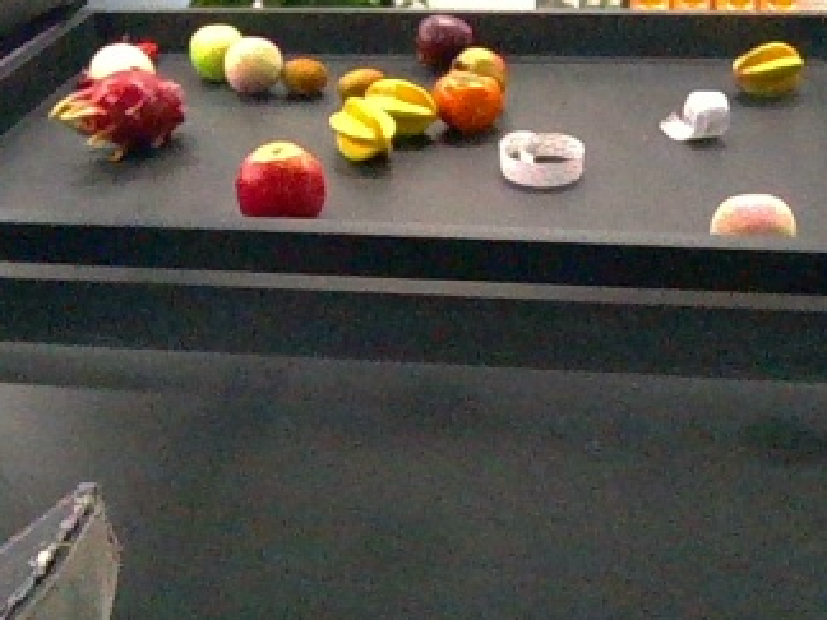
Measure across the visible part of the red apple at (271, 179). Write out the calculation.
Real span ≈ 8.8 cm
Edge pixels: (238, 179), (325, 179)
Span in the image = 325 - 238 = 87 px
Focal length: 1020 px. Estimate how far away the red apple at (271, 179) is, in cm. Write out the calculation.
Depth = focal length · real span / span in the image = 1020 · 8.8 / 87 = 103.2 cm
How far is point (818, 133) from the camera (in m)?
1.236
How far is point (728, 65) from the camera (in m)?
1.463
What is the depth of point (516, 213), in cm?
108.2
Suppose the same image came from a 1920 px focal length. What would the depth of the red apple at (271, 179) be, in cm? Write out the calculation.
Depth = focal length · real span / span in the image = 1920 · 8.8 / 87 = 194.2 cm
